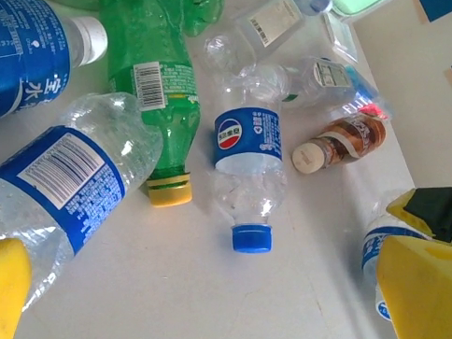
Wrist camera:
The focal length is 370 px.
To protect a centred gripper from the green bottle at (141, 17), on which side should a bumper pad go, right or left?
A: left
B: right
A
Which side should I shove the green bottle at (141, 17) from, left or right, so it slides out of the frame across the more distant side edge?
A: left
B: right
A
